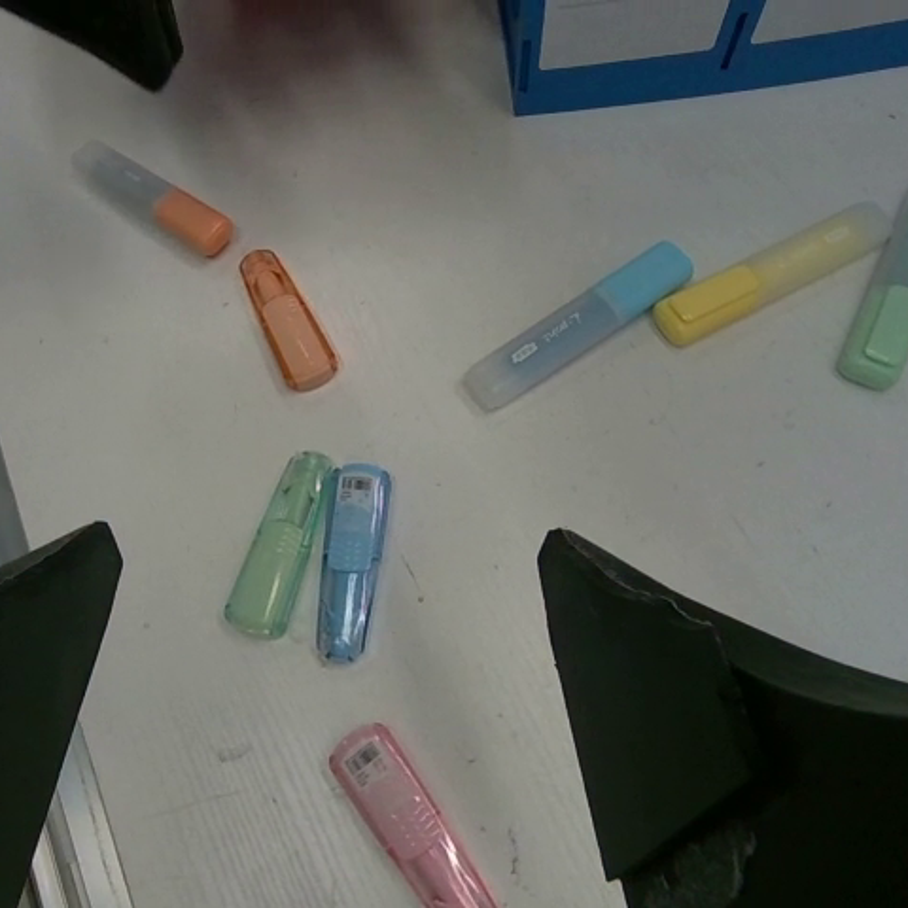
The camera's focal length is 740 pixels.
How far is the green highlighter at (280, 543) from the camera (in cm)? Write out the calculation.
Actual span ≈ 8.4 cm
Edges: (251, 632), (311, 453)
Apparent span = √((311 − 251)² + (632 − 453)²) = 189 px
Distance = focal length × actual span ÷ apparent span = 740 × 8.4 ÷ 189 = 32.9 cm
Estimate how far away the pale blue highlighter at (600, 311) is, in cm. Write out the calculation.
Actual span ≈ 11.9 cm
Edges: (472, 397), (685, 255)
Apparent span = √((685 − 472)² + (397 − 255)²) = 256 px
Distance = focal length × actual span ÷ apparent span = 740 × 11.9 ÷ 256 = 34.4 cm
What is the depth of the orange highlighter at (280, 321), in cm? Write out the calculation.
Actual span ≈ 2.5 cm
Edges: (264, 330), (310, 307)
Apparent span = √((310 − 264)² + (330 − 307)²) = 51 px
Distance = focal length × actual span ÷ apparent span = 740 × 2.5 ÷ 51 = 36.3 cm
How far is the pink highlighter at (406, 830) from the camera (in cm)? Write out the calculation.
Actual span ≈ 2.4 cm
Edges: (382, 847), (438, 810)
Apparent span = √((438 − 382)² + (847 − 810)²) = 67 px
Distance = focal length × actual span ÷ apparent span = 740 × 2.4 ÷ 67 = 26.5 cm
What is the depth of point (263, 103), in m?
0.439
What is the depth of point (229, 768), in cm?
30.0
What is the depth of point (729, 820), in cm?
7.6
